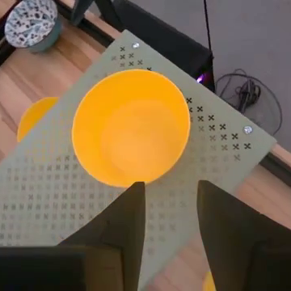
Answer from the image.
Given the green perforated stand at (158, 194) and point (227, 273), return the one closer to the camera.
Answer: point (227, 273)
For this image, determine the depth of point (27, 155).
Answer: about 33.0 centimeters
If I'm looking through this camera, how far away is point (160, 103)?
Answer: about 28.1 centimeters
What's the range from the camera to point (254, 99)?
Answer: about 122.5 centimeters
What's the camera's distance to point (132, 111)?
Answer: about 29.2 centimeters
